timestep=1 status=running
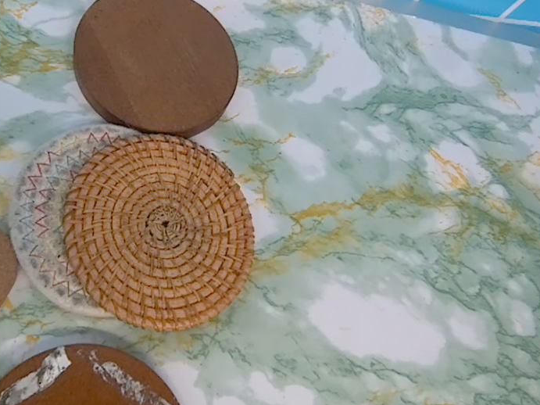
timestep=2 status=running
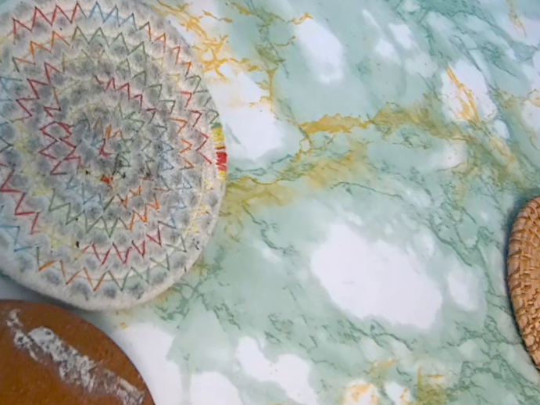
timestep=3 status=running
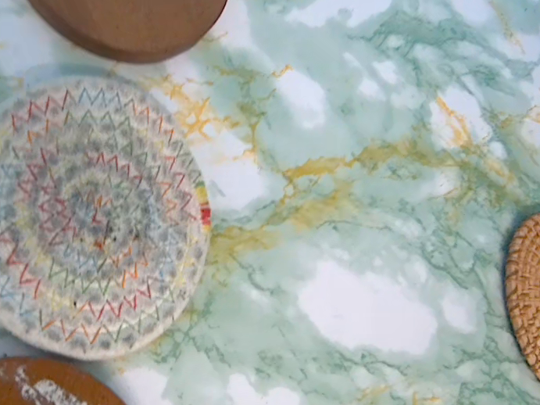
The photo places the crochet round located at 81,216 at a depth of 197 mm.
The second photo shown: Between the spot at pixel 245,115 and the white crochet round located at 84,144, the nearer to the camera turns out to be the white crochet round located at 84,144.
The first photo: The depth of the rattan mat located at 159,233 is 284 mm.
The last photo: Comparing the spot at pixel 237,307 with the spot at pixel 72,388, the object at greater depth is the spot at pixel 237,307.
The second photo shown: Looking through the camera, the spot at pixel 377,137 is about 276 mm away.
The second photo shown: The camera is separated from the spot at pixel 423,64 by 312 mm.
